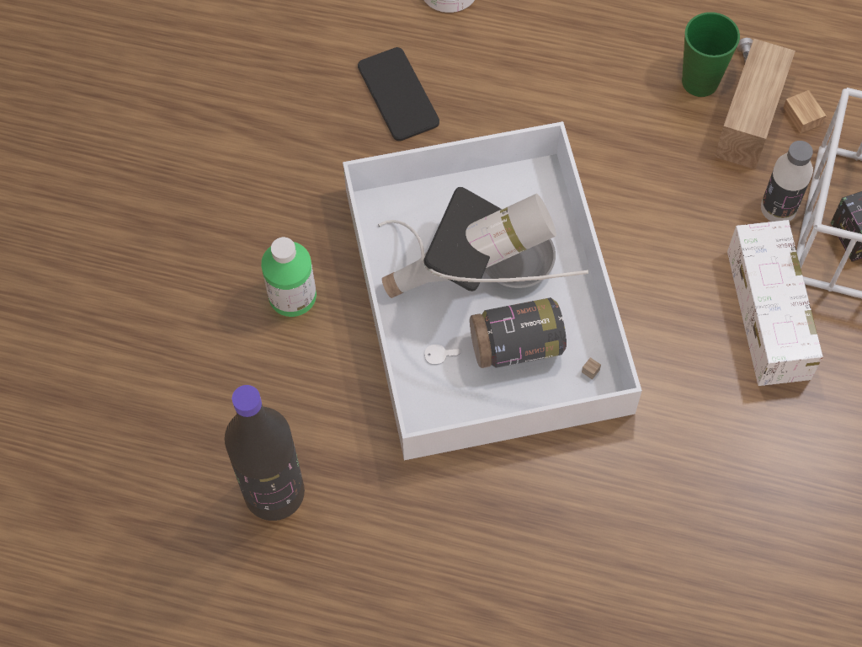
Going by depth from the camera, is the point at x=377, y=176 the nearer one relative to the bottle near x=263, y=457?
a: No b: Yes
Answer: a
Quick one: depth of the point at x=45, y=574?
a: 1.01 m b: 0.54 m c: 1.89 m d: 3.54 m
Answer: c
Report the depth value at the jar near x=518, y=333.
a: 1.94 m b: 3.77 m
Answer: a
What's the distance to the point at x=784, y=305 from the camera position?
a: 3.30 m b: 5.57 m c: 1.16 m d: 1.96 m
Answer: d
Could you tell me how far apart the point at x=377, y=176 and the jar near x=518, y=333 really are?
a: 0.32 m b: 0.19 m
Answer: a
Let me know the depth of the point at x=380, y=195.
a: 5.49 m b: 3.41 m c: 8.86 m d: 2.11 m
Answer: d
